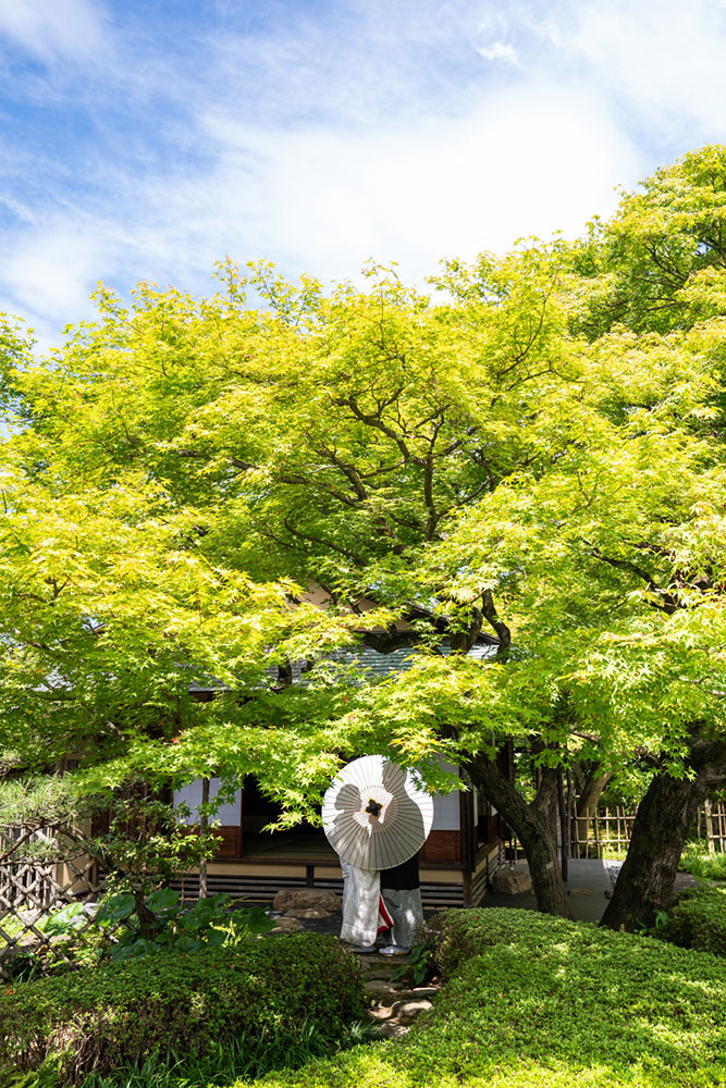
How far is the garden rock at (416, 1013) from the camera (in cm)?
805.5
